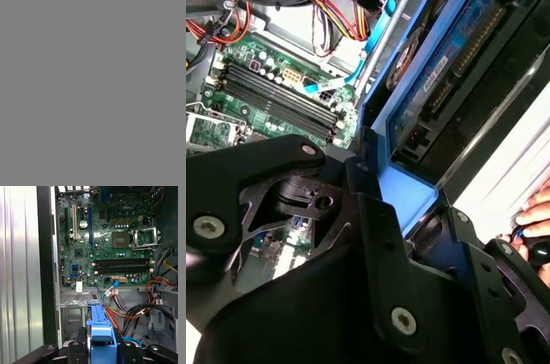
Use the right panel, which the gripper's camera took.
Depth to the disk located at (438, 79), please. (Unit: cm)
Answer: 12.4
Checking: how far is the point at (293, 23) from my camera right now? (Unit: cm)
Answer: 34.1
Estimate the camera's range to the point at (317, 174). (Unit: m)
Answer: 0.109
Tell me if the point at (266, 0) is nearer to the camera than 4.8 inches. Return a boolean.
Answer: False
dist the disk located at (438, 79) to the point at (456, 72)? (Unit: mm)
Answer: 7
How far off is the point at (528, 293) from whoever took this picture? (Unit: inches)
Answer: 4.0
